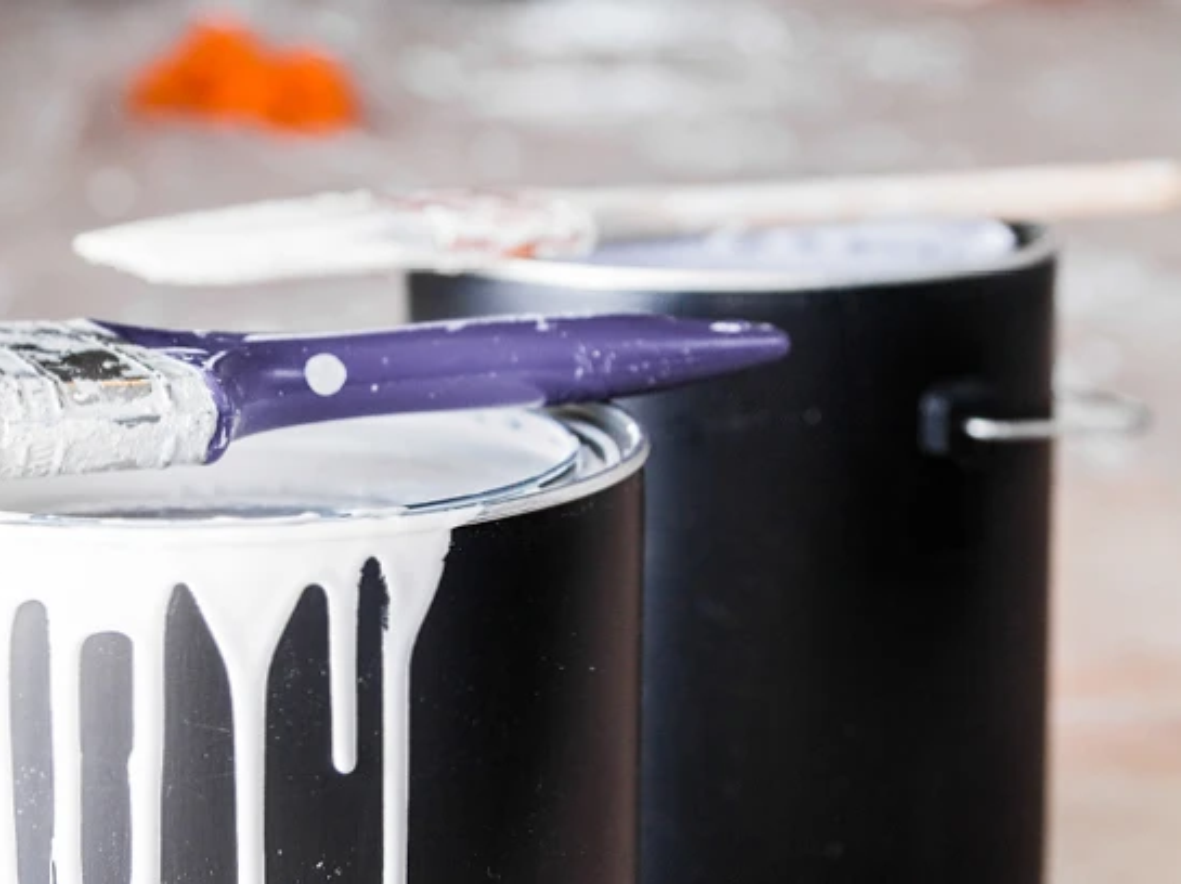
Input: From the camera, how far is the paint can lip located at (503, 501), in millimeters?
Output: Somewhere near 582 mm.
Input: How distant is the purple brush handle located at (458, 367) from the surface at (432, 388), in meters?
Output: Around 0.007 m.
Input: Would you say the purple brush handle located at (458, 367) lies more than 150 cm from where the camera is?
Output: no
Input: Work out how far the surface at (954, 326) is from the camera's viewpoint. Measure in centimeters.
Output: About 72.1 cm.
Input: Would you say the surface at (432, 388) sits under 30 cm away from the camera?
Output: no
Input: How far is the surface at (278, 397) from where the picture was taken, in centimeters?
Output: Approximately 60.8 cm.
